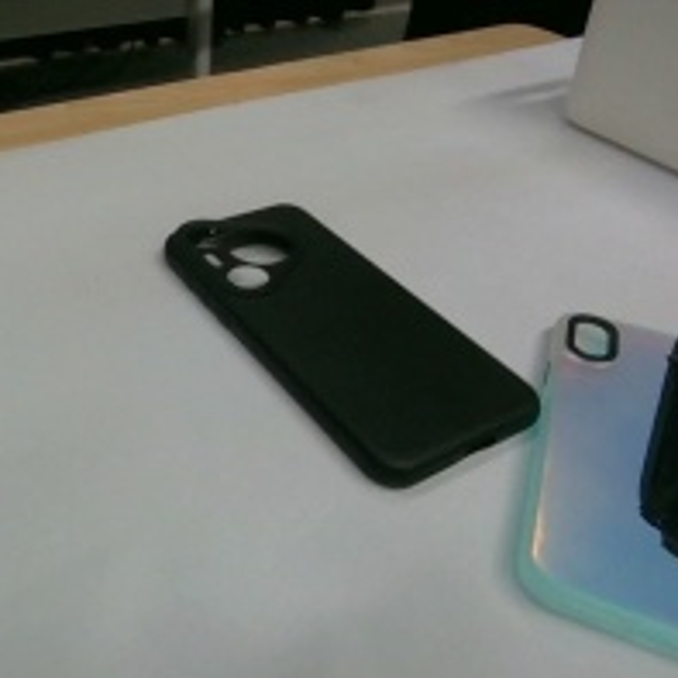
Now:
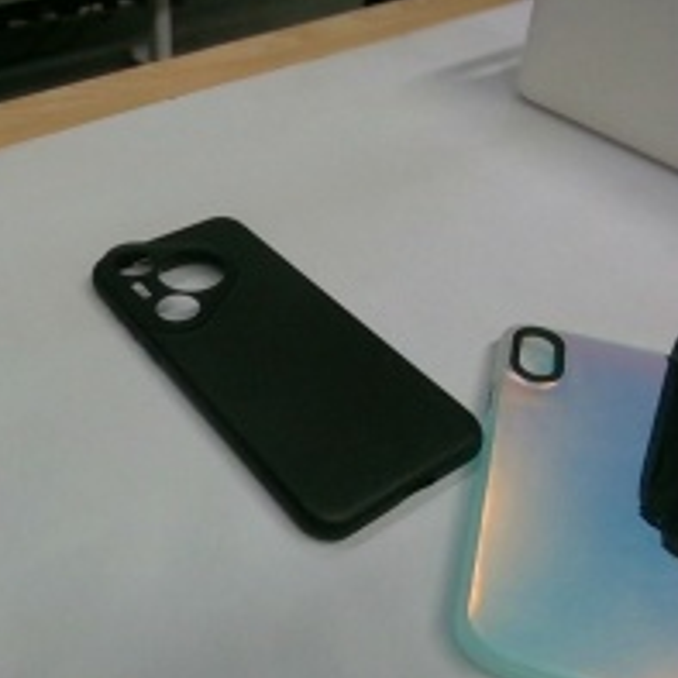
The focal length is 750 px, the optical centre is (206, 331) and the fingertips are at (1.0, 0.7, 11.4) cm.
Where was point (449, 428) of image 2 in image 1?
[508, 396]
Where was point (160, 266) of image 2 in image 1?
[229, 243]
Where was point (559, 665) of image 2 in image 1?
[620, 604]
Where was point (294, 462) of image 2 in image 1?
[362, 416]
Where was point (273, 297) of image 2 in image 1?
[337, 274]
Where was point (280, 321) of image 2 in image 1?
[345, 295]
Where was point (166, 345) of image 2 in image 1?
[237, 309]
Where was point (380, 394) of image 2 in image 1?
[442, 362]
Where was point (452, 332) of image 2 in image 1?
[508, 317]
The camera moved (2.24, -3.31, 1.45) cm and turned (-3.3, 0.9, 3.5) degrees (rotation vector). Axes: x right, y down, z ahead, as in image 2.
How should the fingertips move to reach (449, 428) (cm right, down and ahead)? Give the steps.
In image 1: (508, 396)
Lens distortion: small
With the camera's turn undone = (508, 396) rotated by (3.3, -0.9, -3.5) degrees = (496, 334)
Shift in y = 334 - 428 = -94 px
Pixels from centre = 334 - 331 = 3 px
Depth = (focal length × move down - pixels from centre × move ahead) / shift = (750 × (-3.31) - 3 × 1.45) / (-94) = (-2482.5 - 4.35) / (-94) = -2486.85 / (-94) = 26.5 cm
Right of the camera = (x - centre x) × depth / focal length = (449 - 206) × 26.5 / 750 = 8.6 cm
Down from the camera = (y - centre y) × depth / focal length = (428 - 331) × 26.5 / 750 = 3.4 cm
From the fingertips = (right, down, depth) - fingertips = (8.6, 3.4, 26.5) - (1.0, 0.7, 11.4) = (7.6, 2.7, 15.1) cm
Between the fingers? no
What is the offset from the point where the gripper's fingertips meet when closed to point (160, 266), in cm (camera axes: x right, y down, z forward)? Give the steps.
In image 1: (229, 243)
Lens distortion: small
With the camera's turn undone = (229, 243) rotated by (3.3, -0.9, -3.5) degrees = (211, 198)
Shift in y = 198 - 266 = -68 px
Pixels from centre = 198 - 331 = -133 px
Depth = (focal length × move down - pixels from centre × move ahead) / shift = (750 × (-3.31) - (-133) × 1.45) / (-68) = (-2482.5 - (-192.85)) / (-68) = -2289.65 / (-68) = 33.7 cm
Right of the camera = (x - centre x) × depth / focal length = (160 - 206) × 33.7 / 750 = -2.1 cm
Down from the camera = (y - centre y) × depth / focal length = (266 - 331) × 33.7 / 750 = -2.9 cm
From the fingertips = (right, down, depth) - fingertips = (-2.1, -2.9, 33.7) - (1.0, 0.7, 11.4) = (-3.1, -3.6, 22.3) cm
Between the fingers? no
